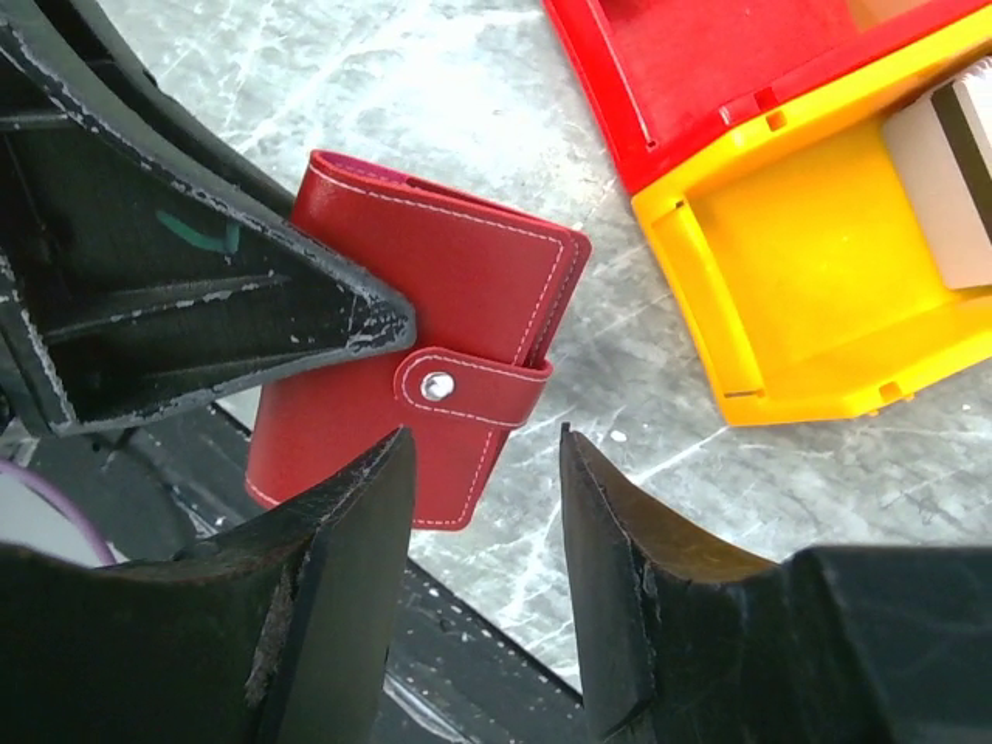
<question>which way does the red cover at (487,272) need to move to get to the yellow bin at (783,233)? left or right?</question>
<answer>right</answer>
<question>If we drive the gripper forward 400 mm, do the fingertips go past the point where they'd be even with the yellow bin at (783,233)? Answer yes or no.</question>
<answer>yes</answer>
<question>After a forward step of 100 mm, would the gripper's fingertips sit short of the red cover at (487,272)? Answer yes or no.</question>
<answer>no</answer>
